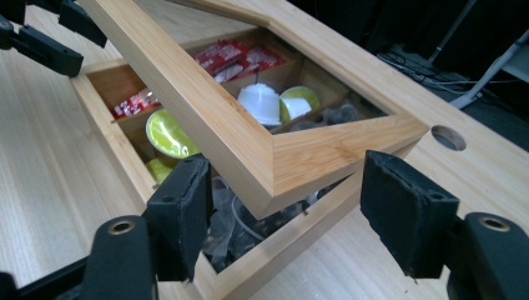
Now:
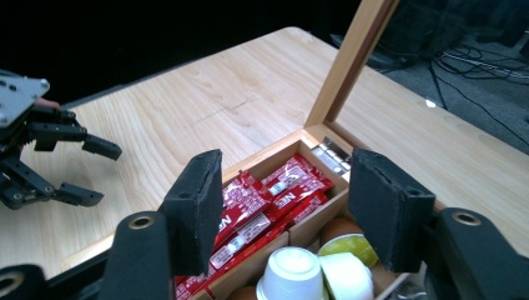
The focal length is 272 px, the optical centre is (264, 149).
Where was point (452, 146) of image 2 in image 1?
[374, 74]
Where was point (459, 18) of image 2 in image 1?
[390, 25]
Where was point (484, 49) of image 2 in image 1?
[408, 57]
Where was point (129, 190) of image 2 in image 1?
hidden
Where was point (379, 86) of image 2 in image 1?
[325, 33]
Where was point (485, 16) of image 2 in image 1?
[410, 30]
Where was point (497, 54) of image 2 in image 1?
[416, 63]
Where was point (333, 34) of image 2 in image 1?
hidden
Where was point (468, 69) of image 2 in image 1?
hidden
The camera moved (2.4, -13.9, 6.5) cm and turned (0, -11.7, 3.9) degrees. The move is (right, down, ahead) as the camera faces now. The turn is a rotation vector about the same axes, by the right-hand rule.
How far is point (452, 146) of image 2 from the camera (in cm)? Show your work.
Same point in image 1: (374, 74)
Lens distortion: small
Corrected for the turn = (374, 74) rotated by (0, 11.7, -3.9) degrees = (439, 55)
Disparity in y = 55 - 146 = -91 px
Pixels from centre = 55 - 149 = -94 px
Depth = (focal length × move down - pixels from centre × move ahead) / disparity = (272 × (-13.9) - (-94) × 6.5) / (-91) = (-3780.8 - (-611)) / (-91) = -3169.8 / (-91) = 34.8 cm
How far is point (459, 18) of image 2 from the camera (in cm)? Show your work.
Same point in image 1: (390, 25)
Lens distortion: small
Corrected for the turn = (390, 25) rotated by (0, 11.7, -3.9) degrees = (455, -2)
Disparity in y = -2 - 18 = -20 px
Pixels from centre = -2 - 149 = -151 px
Depth = (focal length × move down - pixels from centre × move ahead) / disparity = (272 × (-13.9) - (-151) × 6.5) / (-20) = (-3780.8 - (-981.5)) / (-20) = -2799.3 / (-20) = 140.0 cm
